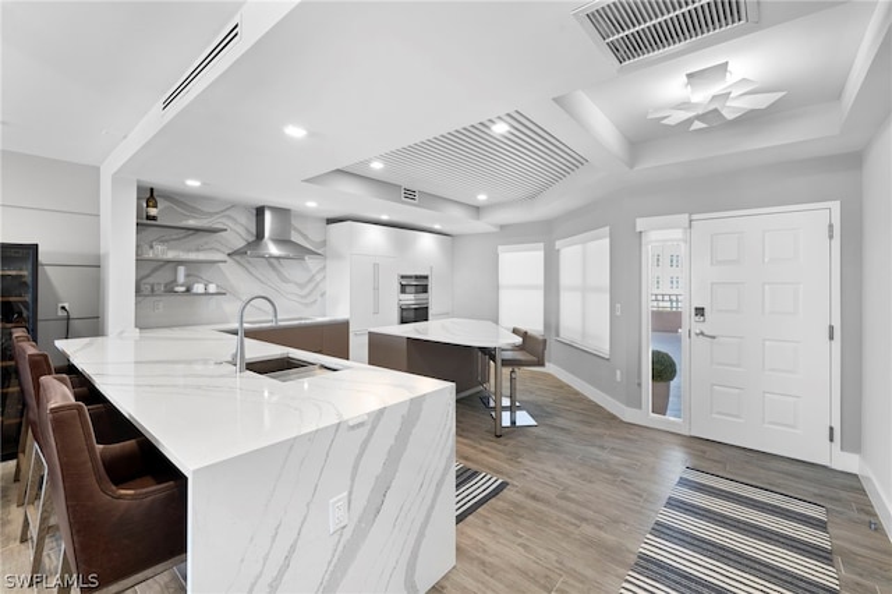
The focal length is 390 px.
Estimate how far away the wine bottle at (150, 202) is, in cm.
413.7
